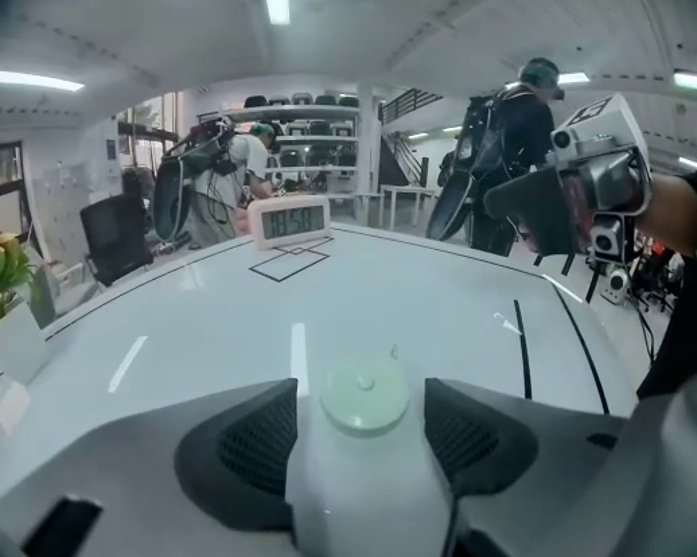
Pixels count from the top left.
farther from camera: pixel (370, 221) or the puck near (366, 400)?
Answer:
pixel (370, 221)
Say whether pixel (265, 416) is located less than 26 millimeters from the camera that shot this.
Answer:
nope
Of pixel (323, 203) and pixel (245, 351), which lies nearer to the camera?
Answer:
pixel (245, 351)
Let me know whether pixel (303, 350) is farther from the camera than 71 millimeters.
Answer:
yep
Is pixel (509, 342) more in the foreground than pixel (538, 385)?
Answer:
nope
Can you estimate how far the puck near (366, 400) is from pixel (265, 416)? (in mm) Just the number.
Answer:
52
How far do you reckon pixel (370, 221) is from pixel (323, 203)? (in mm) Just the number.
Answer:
3311
